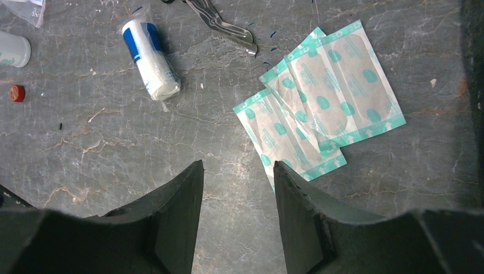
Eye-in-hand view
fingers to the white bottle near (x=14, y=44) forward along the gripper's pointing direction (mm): 240
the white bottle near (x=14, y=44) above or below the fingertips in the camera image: above
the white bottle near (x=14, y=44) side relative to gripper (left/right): left
